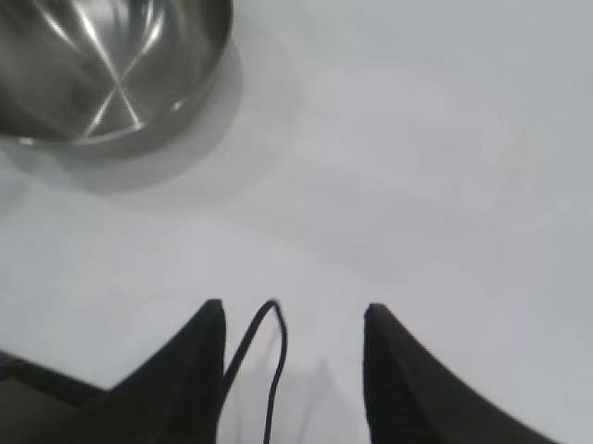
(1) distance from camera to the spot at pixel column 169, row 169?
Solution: 14.0 in
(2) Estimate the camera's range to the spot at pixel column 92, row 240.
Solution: 13.2 in
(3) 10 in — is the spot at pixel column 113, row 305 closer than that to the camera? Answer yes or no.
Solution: no
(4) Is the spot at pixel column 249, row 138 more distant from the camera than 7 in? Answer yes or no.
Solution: yes
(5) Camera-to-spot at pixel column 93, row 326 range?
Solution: 12.3 in
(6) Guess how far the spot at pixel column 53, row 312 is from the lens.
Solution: 12.4 in
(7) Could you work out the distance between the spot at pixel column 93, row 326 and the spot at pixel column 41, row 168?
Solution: 5.0 in
